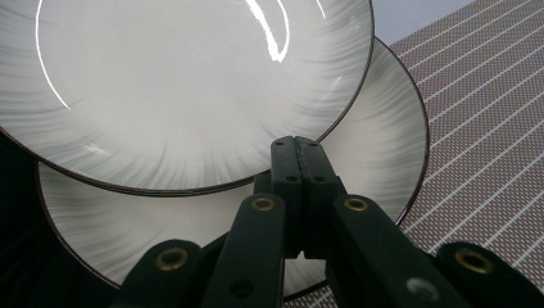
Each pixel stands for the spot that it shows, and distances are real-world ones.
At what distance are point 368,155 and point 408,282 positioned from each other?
0.331ft

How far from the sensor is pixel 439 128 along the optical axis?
0.17 metres

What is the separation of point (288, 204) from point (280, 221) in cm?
1.4

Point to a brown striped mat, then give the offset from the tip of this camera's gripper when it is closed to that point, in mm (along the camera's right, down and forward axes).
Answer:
[488,116], offset (124, -30, 57)

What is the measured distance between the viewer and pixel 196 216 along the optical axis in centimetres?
12.8

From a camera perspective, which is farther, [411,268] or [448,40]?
[448,40]

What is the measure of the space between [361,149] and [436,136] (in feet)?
0.17

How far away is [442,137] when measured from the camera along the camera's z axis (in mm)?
162

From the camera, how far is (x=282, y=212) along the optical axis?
0.224ft

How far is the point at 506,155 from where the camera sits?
0.16 metres

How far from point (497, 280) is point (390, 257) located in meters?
0.02

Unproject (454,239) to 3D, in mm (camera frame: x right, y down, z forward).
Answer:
(88, 41, 133)

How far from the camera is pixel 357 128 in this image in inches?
6.01

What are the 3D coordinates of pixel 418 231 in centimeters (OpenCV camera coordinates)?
(7.1, 3.8, 13.4)

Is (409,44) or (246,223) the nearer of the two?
(246,223)

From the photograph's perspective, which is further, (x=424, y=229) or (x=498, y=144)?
(x=498, y=144)

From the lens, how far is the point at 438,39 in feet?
0.68

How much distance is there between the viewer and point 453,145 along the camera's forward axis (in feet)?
0.52
